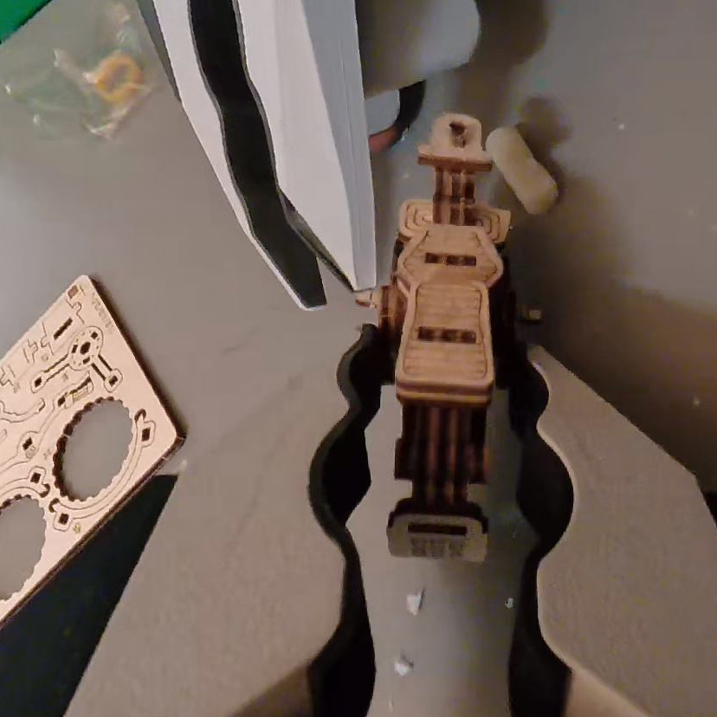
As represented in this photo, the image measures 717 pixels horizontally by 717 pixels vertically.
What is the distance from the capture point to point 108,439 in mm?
231

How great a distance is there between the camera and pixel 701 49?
0.573ft

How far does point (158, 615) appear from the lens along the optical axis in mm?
77

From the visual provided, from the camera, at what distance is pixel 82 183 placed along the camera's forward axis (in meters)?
0.298

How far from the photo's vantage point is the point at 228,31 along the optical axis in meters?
0.182

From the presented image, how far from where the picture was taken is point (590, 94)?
7.39 inches

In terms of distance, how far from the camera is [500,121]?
200mm
